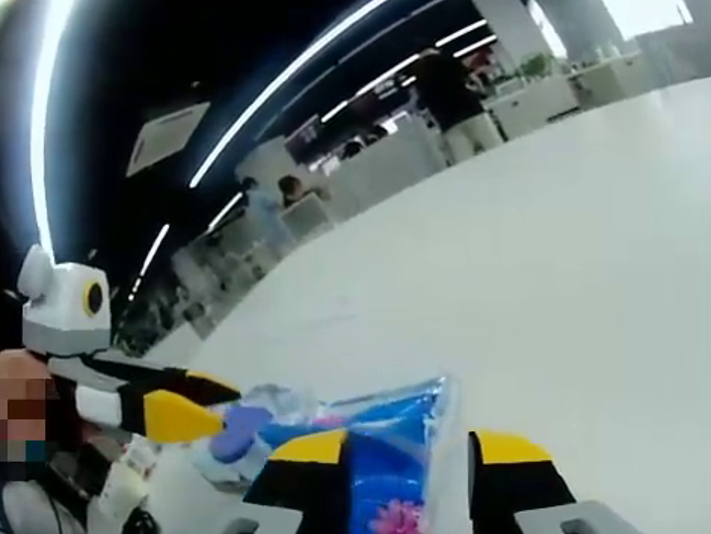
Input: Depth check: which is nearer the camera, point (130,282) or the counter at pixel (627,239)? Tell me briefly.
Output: Should be the counter at pixel (627,239).
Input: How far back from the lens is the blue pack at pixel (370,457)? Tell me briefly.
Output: About 15.5 cm.
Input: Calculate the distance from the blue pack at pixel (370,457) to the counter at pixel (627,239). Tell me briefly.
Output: Around 24.4 cm, point to point.
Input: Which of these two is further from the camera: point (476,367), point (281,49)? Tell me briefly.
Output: Probably point (281,49).
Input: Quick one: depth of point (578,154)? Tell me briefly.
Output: Approximately 37.6 cm.
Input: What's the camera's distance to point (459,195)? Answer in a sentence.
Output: Its depth is about 53.7 cm.
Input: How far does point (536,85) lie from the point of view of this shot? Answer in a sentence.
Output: It's 228.6 cm away.
